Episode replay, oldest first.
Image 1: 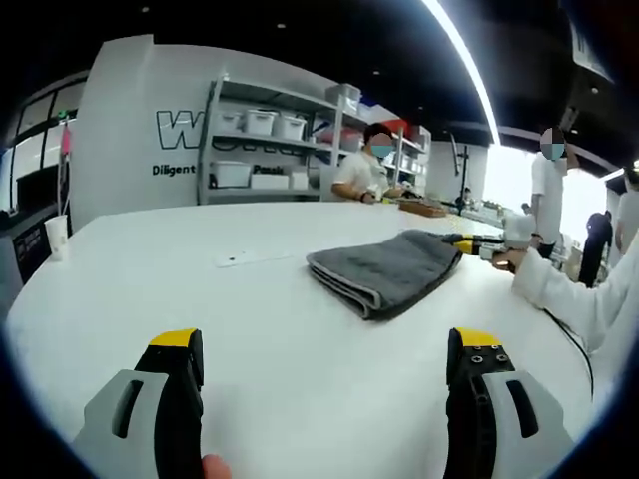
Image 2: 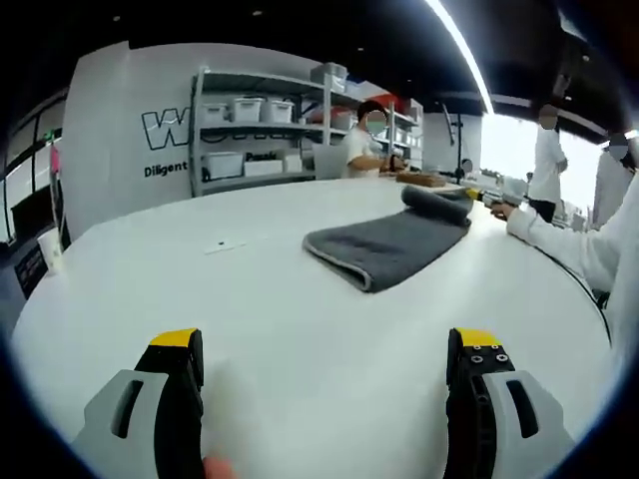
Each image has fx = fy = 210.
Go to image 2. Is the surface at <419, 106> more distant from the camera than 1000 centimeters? No.
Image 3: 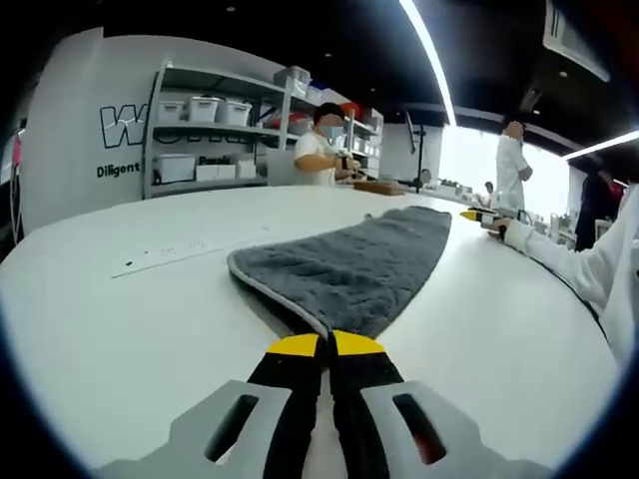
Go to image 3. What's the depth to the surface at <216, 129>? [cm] Approx. 168.6 centimeters.
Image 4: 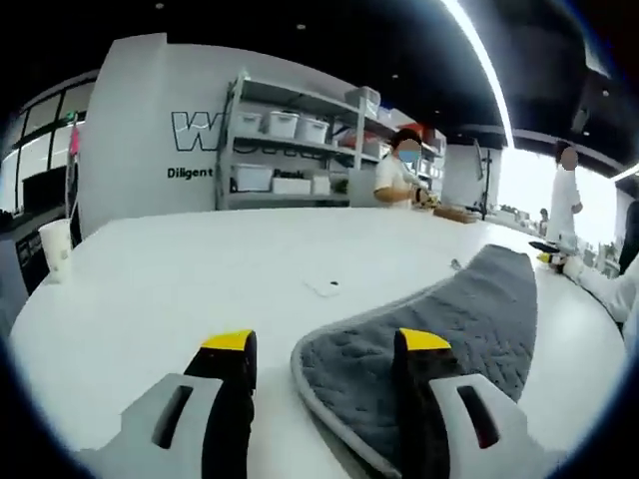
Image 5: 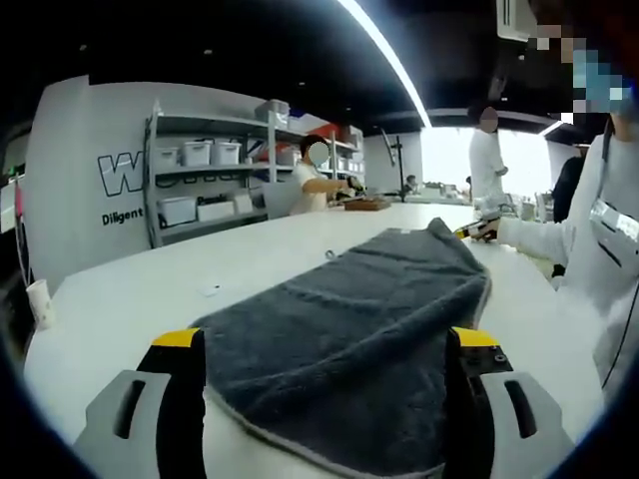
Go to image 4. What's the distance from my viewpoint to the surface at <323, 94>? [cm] Approx. 257.5 centimeters.
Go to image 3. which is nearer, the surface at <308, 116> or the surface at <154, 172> The surface at <154, 172>.
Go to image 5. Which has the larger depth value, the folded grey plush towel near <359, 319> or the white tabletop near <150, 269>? The white tabletop.
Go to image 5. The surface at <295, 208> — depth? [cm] Approx. 175.9 centimeters.
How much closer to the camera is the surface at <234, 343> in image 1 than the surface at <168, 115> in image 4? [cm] 133.1 centimeters.
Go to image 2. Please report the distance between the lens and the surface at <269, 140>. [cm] Approx. 254.6 centimeters.
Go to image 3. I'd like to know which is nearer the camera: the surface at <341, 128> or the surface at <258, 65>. The surface at <341, 128>.
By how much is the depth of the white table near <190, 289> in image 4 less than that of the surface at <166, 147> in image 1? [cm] 149.8 centimeters.
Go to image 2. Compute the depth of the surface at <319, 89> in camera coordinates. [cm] Approx. 217.9 centimeters.
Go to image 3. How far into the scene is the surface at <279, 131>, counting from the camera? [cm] Approx. 214.0 centimeters.
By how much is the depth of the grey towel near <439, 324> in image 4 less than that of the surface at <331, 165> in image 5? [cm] 356.7 centimeters.
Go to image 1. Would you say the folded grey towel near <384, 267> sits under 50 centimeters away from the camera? Yes.
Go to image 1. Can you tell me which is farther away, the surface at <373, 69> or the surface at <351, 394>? The surface at <373, 69>.
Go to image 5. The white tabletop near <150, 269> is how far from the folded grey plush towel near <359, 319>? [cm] Approx. 56.5 centimeters.
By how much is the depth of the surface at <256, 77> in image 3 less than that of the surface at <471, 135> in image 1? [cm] 203.6 centimeters.
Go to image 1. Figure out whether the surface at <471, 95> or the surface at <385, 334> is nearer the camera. The surface at <385, 334>.
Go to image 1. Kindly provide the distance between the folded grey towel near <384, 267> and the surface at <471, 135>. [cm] Approx. 635.2 centimeters.
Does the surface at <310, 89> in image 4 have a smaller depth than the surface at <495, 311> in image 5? No.
